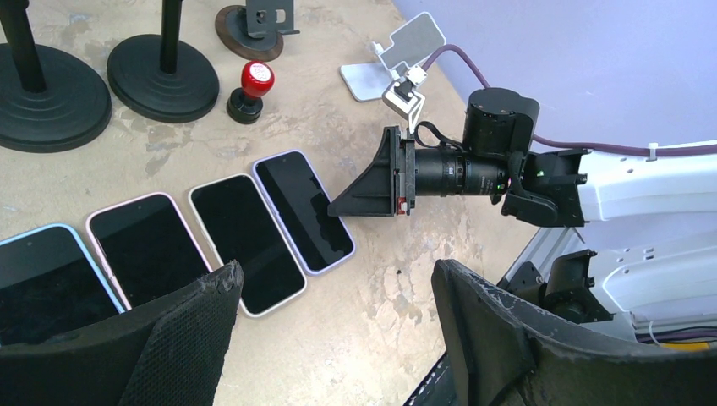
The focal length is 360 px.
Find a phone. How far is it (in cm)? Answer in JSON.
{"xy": [227, 202], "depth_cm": 38.9}
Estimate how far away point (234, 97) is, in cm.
42.8
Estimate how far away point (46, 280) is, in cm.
28.7
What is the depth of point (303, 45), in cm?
55.6
